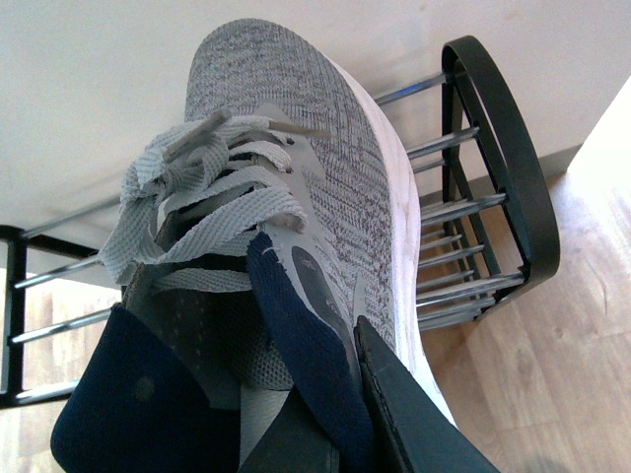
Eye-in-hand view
Report the depth value at point (538, 371). (Unit: inches)
About 26.8 inches.

Report the depth value at point (615, 265). (Unit: inches)
About 27.0 inches.

Report the depth value at point (516, 20). (Unit: inches)
About 14.1 inches.

Report the depth value at point (190, 390). (Unit: inches)
About 3.7 inches.

Report the depth value at point (556, 308). (Unit: inches)
About 27.4 inches.

Report the depth value at point (87, 129). (Unit: inches)
About 14.2 inches.

